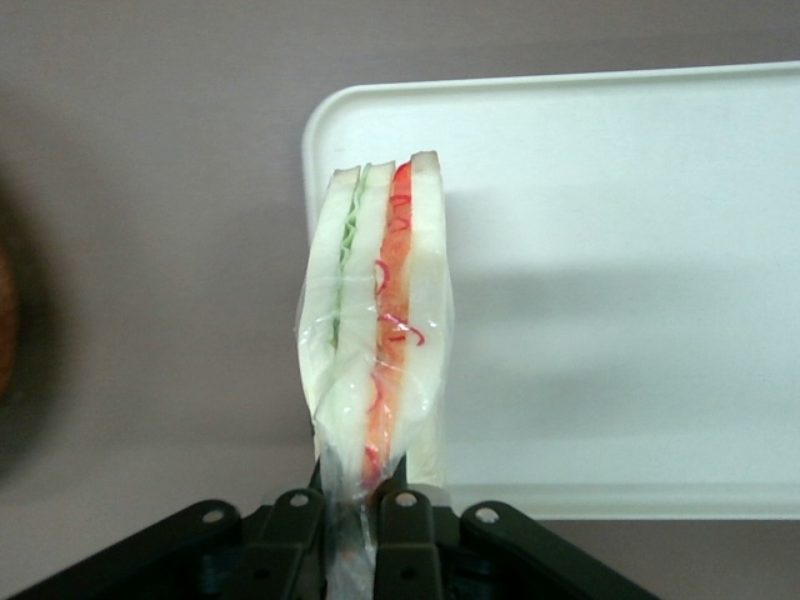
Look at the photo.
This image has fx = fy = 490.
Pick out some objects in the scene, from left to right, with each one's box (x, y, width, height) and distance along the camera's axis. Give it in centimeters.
- brown round object: [0, 246, 19, 149], 29.6 cm
- white tray: [304, 62, 496, 456], 28.1 cm

